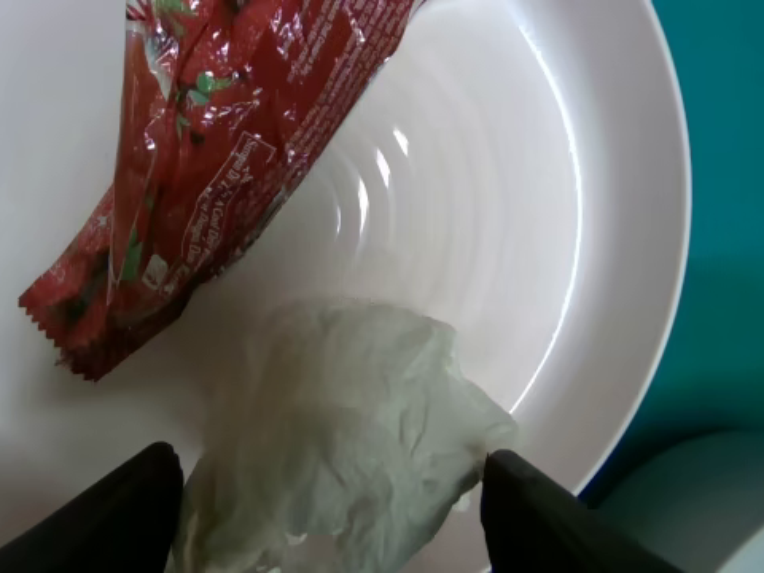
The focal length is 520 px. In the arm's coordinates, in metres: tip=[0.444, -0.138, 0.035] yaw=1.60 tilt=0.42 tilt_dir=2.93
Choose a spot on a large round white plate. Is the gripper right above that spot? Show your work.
Large round white plate: pixel (486, 209)
Where the gripper would land: (329, 471)
Offset right in the image ~ 0.042 m
Offset up in the image ~ 0.052 m
Image right, in the arm's axes = (cos(yaw), sin(yaw)) = (cos(1.60), sin(1.60)) = (-0.029, 1.000)
Image up, in the arm's axes = (-sin(yaw), cos(yaw)) = (-1.000, -0.029)
Move = offset right * image right + offset up * image up = 0.042 * (-0.029, 1.000) + 0.052 * (-1.000, -0.029) = (-0.053, 0.040) m
Target = tip + move = (0.444, -0.138) + (-0.053, 0.040) = (0.391, -0.098) m
Distance to move = sqrt((-0.053)**2 + 0.040**2) = 0.066 m
Lined up (within 0.02 m)? 0.066 >= 0.02, so no
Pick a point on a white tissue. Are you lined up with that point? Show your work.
White tissue: pixel (358, 430)
Where the gripper would land: (329, 471)
Offset right in the image ~ 0.003 m
Offset up in the image ~ 0.011 m
Image right, in the arm's axes = (cos(yaw), sin(yaw)) = (cos(1.60), sin(1.60)) = (-0.029, 1.000)
Image up, in the arm's axes = (-sin(yaw), cos(yaw)) = (-1.000, -0.029)
Move = offset right * image right + offset up * image up = 0.003 * (-0.029, 1.000) + 0.011 * (-1.000, -0.029) = (-0.011, 0.003) m
Target = tip + move = (0.444, -0.138) + (-0.011, 0.003) = (0.433, -0.135) m
Distance to move = sqrt((-0.011)**2 + 0.003**2) = 0.011 m
Lined up (within 0.02 m)? 0.011 < 0.02, so yes
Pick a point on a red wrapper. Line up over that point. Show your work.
Red wrapper: pixel (249, 70)
Where the gripper would land: (329, 471)
Offset right in the image ~ -0.015 m
Offset up in the image ~ 0.073 m
Image right, in the arm's axes = (cos(yaw), sin(yaw)) = (cos(1.60), sin(1.60)) = (-0.029, 1.000)
Image up, in the arm's axes = (-sin(yaw), cos(yaw)) = (-1.000, -0.029)
Move = offset right * image right + offset up * image up = -0.015 * (-0.029, 1.000) + 0.073 * (-1.000, -0.029) = (-0.073, -0.017) m
Target = tip + move = (0.444, -0.138) + (-0.073, -0.017) = (0.371, -0.155) m
Distance to move = sqrt((-0.073)**2 + (-0.017)**2) = 0.075 m
Lined up before the move (within 0.02 m)? 0.075 >= 0.02, so no
